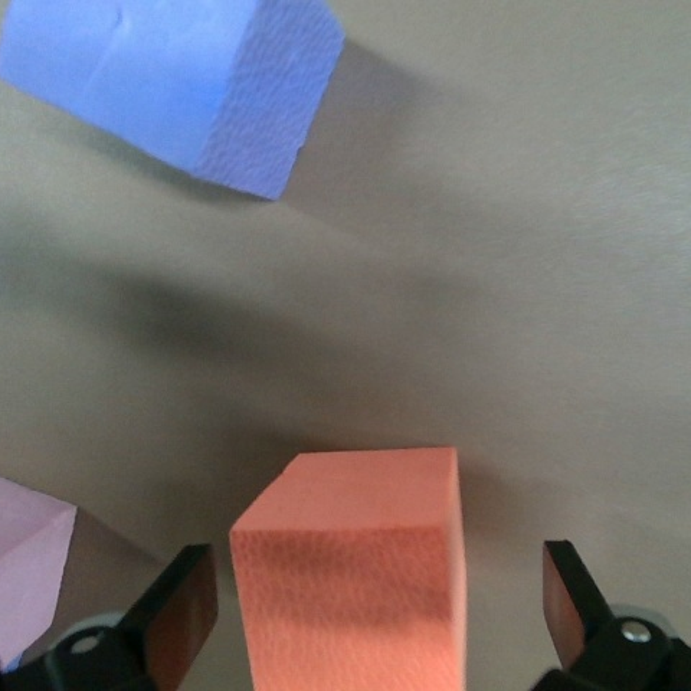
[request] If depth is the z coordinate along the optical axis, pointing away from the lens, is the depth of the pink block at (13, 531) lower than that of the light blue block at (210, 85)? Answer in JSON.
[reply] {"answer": "no"}
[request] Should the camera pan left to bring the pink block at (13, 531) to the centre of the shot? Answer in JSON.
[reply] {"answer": "yes"}
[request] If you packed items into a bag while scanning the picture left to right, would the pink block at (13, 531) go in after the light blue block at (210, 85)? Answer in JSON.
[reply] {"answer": "no"}
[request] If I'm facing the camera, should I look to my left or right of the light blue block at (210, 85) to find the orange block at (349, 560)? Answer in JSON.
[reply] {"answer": "left"}
